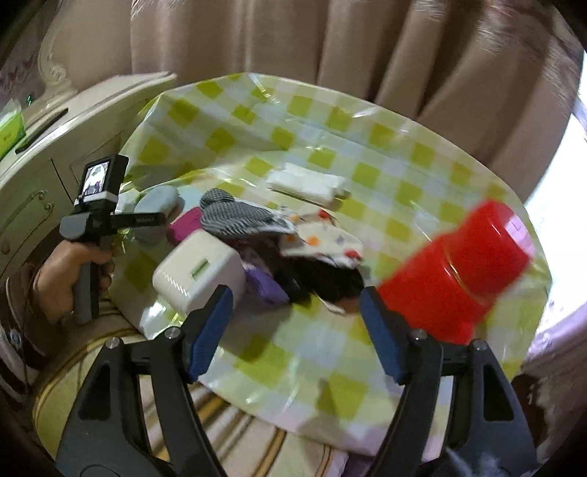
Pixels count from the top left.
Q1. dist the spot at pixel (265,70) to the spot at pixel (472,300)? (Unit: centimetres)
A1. 68.8 cm

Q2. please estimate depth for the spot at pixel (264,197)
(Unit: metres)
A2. 0.436 m

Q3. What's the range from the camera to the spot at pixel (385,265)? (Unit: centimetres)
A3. 36.5 cm

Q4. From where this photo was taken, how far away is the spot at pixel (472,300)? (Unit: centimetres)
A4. 15.4 cm

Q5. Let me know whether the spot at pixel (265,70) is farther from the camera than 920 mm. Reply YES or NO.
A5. NO

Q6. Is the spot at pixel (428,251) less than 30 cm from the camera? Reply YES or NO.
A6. YES

